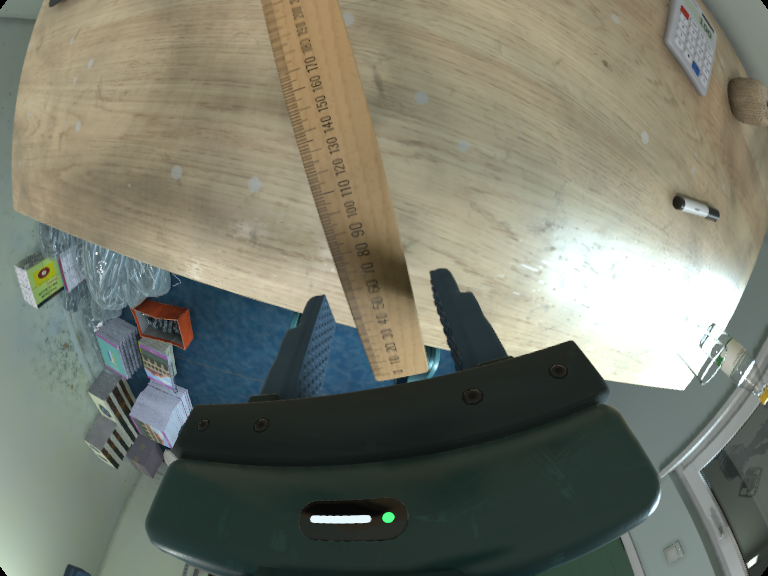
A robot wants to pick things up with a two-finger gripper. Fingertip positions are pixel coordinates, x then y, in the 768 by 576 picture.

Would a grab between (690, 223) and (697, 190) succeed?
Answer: Yes

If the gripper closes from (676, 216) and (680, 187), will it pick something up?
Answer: No

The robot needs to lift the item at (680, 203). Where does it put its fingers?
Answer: [[693, 221], [698, 194]]

